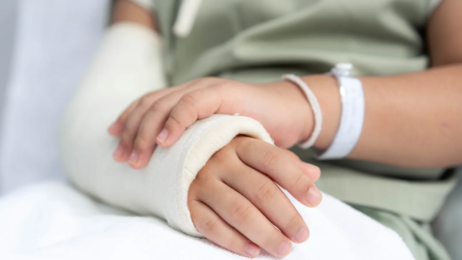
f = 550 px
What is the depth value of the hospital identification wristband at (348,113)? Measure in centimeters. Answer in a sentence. From where the picture was taken, the hospital identification wristband at (348,113) is about 34.2 centimeters away.
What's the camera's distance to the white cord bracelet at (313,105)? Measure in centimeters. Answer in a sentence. The camera sees the white cord bracelet at (313,105) at a depth of 33.4 centimeters.
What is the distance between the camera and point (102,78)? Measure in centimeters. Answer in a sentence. Relative to the camera, point (102,78) sits at a depth of 41.3 centimeters.
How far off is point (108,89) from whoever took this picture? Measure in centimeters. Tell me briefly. Looking through the camera, point (108,89) is about 40.4 centimeters away.
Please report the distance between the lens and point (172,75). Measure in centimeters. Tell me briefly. From the lens, point (172,75) is about 45.6 centimeters away.
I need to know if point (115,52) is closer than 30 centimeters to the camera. no
